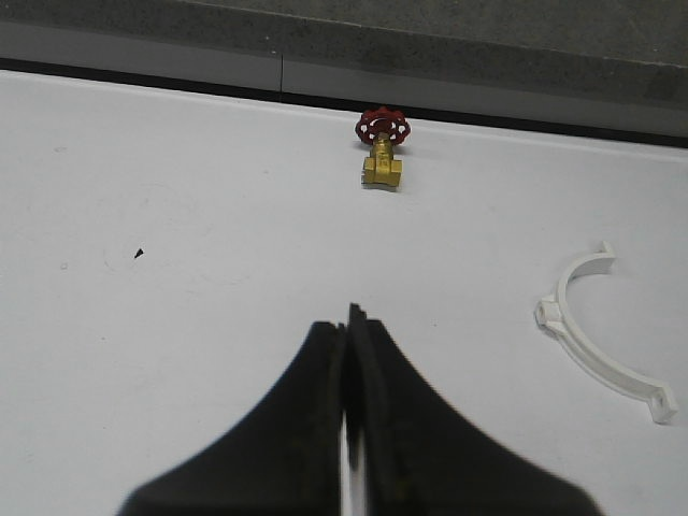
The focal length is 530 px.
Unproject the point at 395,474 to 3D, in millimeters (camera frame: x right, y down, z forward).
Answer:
(6, 29, 63)

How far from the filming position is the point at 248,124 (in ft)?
1.755

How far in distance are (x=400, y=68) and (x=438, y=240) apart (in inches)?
7.71

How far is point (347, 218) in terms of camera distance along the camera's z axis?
0.456m

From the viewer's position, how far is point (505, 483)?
6.1 centimetres

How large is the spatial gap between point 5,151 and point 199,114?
173 millimetres

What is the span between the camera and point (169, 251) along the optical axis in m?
0.410

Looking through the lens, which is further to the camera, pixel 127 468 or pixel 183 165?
pixel 183 165

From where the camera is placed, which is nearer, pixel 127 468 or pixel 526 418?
pixel 127 468

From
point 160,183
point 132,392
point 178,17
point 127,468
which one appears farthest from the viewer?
point 178,17

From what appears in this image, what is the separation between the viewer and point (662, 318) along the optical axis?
0.414 m

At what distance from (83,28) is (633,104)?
1.835 feet

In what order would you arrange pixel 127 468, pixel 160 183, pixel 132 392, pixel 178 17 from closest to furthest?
pixel 127 468, pixel 132 392, pixel 160 183, pixel 178 17

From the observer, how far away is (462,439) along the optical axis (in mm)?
72

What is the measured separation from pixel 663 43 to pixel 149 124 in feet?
1.713

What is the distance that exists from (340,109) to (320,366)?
19.89 inches

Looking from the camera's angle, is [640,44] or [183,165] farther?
[640,44]

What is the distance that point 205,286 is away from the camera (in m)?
0.391

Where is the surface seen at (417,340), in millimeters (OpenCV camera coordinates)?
(52, 76, 378)

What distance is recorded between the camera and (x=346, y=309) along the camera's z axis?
1.282ft

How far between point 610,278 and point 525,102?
21.6 centimetres

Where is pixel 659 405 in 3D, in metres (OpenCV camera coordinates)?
(0.206, 0.113, 0.349)

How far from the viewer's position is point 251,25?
1.656 feet
